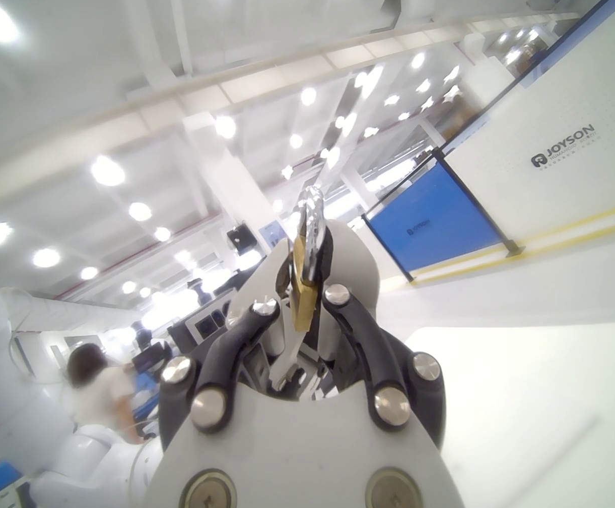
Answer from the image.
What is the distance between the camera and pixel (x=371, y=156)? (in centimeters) 707.9 centimeters
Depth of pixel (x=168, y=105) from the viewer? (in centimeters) 289.6 centimeters
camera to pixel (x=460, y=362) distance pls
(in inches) 18.6 inches
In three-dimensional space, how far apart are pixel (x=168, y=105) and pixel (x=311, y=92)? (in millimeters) 2469 millimeters
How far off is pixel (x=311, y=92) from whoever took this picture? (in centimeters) 419.3 centimeters
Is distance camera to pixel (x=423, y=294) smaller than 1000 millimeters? no
